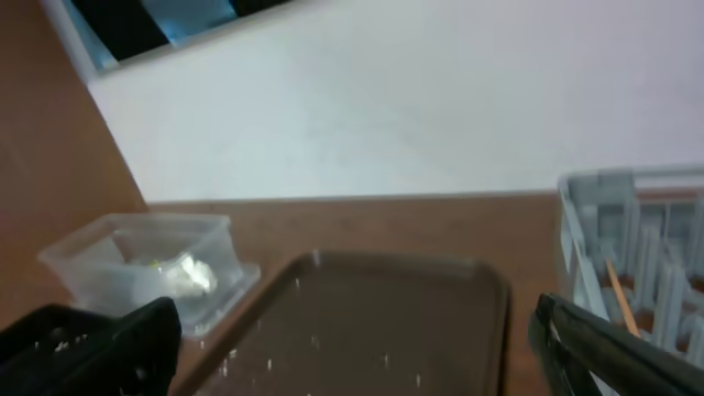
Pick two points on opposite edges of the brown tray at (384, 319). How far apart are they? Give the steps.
Actual size ≈ 31.9 cm
Edge pixels: (233, 322), (508, 322)
Apparent size = 508 - 233 = 275 px
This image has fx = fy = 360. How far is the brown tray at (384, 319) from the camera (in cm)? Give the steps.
Distance from the camera = focal length · actual size / apparent size = 360 · 31.9 / 275 = 41.8 cm
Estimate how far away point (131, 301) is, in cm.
50.3
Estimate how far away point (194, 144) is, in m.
0.865
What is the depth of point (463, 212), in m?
0.574
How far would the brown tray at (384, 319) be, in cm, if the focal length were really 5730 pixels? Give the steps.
Distance from the camera = focal length · actual size / apparent size = 5730 · 31.9 / 275 = 664.7 cm
